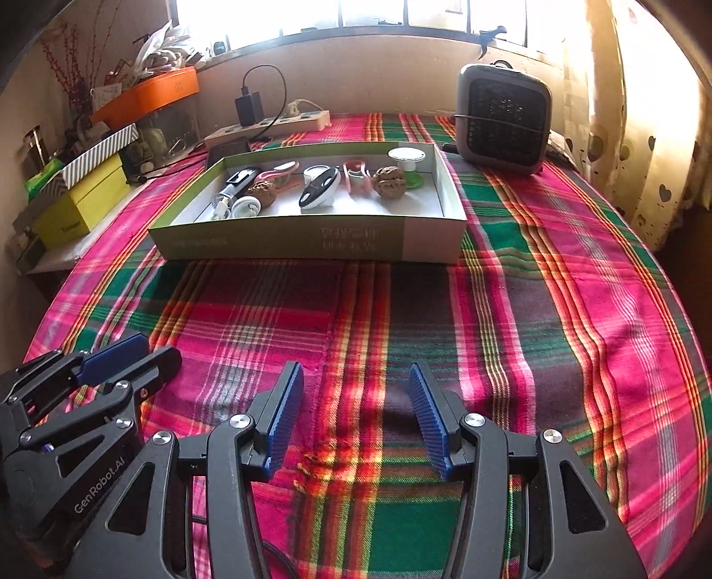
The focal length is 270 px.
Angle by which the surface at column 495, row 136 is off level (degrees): 86 deg
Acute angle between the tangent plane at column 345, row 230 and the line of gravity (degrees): 1 deg
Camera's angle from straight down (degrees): 42 deg
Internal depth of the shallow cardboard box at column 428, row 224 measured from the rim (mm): 34 mm
